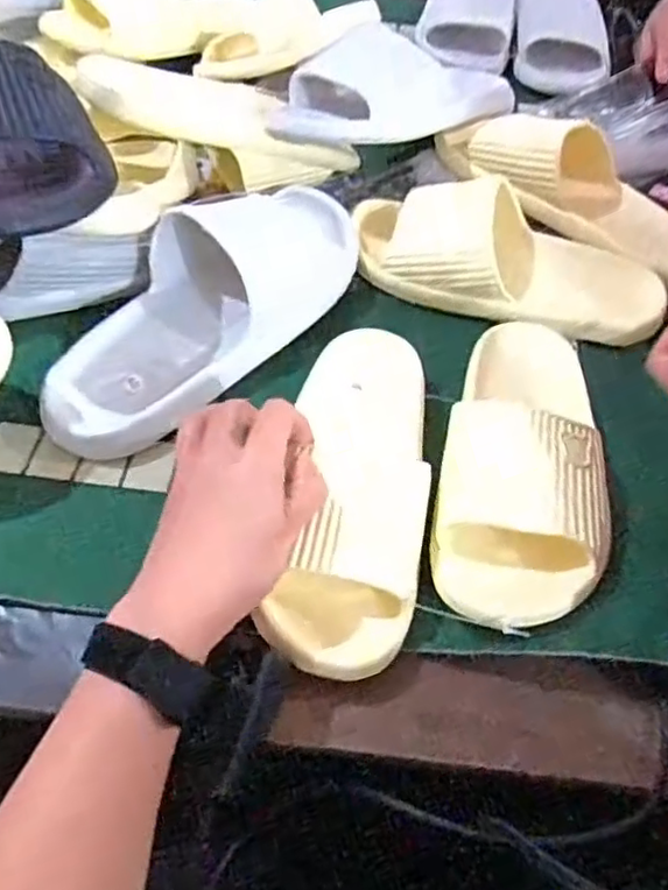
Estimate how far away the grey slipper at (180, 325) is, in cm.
51.4
